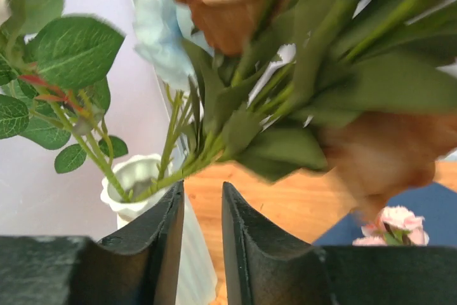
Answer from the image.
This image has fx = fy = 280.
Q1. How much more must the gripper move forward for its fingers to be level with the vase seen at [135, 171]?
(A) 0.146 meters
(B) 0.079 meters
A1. B

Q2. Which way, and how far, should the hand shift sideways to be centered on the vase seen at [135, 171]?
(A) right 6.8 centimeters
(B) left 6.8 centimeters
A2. B

